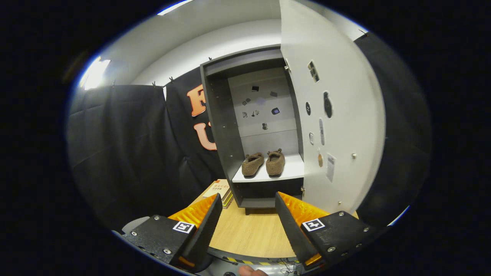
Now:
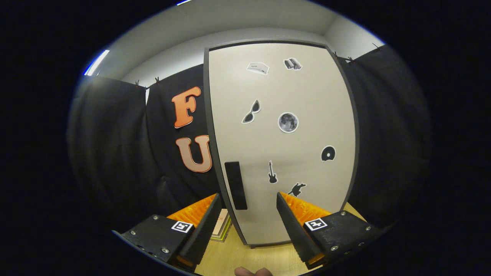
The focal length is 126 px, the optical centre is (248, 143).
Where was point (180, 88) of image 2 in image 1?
[192, 84]
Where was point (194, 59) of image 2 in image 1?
[202, 56]
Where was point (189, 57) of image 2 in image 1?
[197, 55]
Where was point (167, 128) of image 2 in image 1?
[185, 117]
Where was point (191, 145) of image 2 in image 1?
[206, 128]
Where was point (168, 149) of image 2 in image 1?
[188, 134]
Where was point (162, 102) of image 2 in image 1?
[179, 97]
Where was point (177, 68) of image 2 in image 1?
[187, 66]
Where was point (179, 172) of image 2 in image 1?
[197, 151]
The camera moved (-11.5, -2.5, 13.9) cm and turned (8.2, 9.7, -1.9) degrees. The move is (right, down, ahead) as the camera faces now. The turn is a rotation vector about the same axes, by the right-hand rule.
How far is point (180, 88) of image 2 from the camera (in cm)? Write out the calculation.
Match in image 1: (192, 84)
Lens distortion: too large to triangulate
Depth ≈ 70.5 cm
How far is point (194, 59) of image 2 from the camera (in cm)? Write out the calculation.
Match in image 1: (202, 56)
Lens distortion: too large to triangulate
Depth ≈ 70.0 cm
